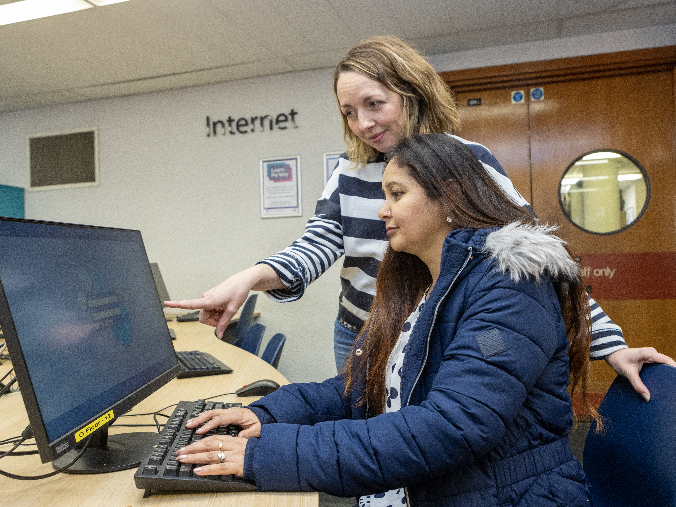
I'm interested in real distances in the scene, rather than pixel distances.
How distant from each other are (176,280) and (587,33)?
349 cm

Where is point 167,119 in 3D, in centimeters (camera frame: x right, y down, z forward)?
(-141, -111, 384)

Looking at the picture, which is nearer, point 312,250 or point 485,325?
point 485,325

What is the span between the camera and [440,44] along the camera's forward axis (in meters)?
3.14

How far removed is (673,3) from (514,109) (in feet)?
3.27

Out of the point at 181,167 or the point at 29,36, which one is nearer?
the point at 29,36

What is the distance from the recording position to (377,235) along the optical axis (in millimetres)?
1286

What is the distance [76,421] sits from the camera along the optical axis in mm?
675

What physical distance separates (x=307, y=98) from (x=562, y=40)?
1800 mm

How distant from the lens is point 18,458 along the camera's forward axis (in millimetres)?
848

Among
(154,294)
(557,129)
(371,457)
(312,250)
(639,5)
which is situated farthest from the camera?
(557,129)

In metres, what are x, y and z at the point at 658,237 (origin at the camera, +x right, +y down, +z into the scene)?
(2.09, -0.10, 3.01)

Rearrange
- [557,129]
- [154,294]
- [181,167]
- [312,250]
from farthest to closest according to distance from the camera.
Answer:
1. [181,167]
2. [557,129]
3. [312,250]
4. [154,294]

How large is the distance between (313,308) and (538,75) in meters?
2.27

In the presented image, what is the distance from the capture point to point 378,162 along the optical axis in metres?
1.33

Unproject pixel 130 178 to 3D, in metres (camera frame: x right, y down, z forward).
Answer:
(-1.76, -0.63, 3.92)

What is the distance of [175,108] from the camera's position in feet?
12.5

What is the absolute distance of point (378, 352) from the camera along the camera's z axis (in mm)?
1044

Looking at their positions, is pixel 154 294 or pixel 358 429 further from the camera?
pixel 154 294

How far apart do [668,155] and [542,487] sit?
307 cm

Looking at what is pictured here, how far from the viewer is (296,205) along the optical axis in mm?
3598

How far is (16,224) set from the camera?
2.19 ft

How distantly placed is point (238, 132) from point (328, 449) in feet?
11.1
